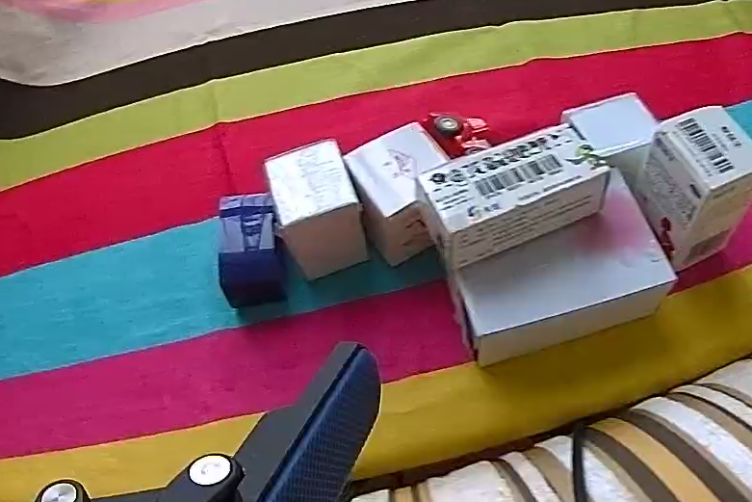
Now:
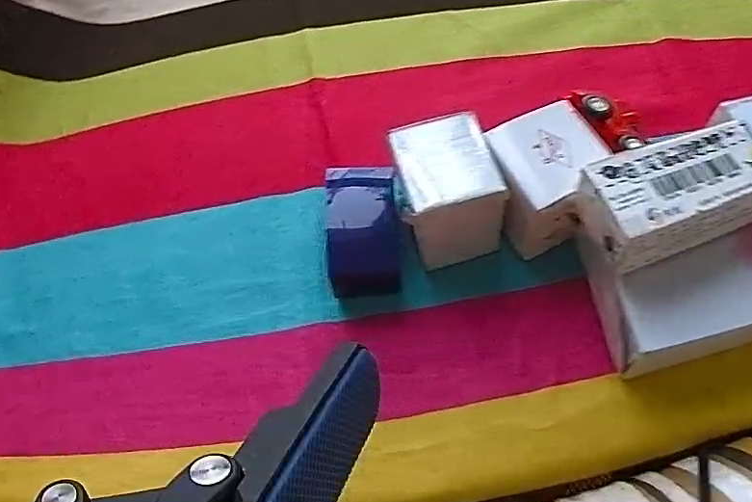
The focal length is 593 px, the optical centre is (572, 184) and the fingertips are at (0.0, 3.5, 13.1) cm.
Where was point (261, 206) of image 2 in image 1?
[173, 235]
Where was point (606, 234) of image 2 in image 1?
[437, 233]
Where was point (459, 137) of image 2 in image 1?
[321, 160]
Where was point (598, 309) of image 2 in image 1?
[455, 305]
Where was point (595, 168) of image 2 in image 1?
[426, 175]
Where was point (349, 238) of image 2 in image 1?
[236, 254]
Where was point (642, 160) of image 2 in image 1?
[469, 166]
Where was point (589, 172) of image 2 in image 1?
[421, 180]
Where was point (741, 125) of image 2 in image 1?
[570, 127]
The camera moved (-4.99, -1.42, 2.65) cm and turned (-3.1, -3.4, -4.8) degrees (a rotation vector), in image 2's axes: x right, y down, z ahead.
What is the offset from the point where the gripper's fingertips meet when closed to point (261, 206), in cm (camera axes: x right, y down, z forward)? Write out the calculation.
Match in image 1: (173, 235)
Lens distortion: too large to triangulate
Estimated depth ≈ 23.6 cm
Right of the camera ≈ -13.7 cm
Down from the camera ≈ 1.0 cm
From the fingertips = (right, down, depth) − fingertips = (-13.7, 1.0, 23.6) − (0.0, 3.5, 13.1) = (-13.7, -2.5, 10.5) cm
Is that point where the fingertips would close? no
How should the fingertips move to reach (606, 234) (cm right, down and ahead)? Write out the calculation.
Match in image 1: (437, 233)
Lens distortion: small
Corrected for the turn = (437, 233) rotated by (3.1, 3.4, 4.8) degrees = (472, 191)
Disparity in x = 472 − 606 = -134 px
Pixels from centre = 472 − 572 = -100 px
Depth = (focal length × move right − pixels from centre × move ahead) / disparity = (593 × (-4.99) − (-100) × 2.65) / (-134) = (-2959.07 − (-265)) / (-134) = -2694.07 / (-134) = 20.1 cm
Right of the camera = (x − centre x) × depth / focal length = (606 − 572) × 20.1 / 593 = 1.2 cm
Down from the camera = (y − centre y) × depth / focal length = (234 − 184) × 20.1 / 593 = 1.7 cm
From the fingertips = (right, down, depth) − fingertips = (1.2, 1.7, 20.1) − (0.0, 3.5, 13.1) = (1.2, -1.8, 7.0) cm
Is that point where the fingertips would close? no
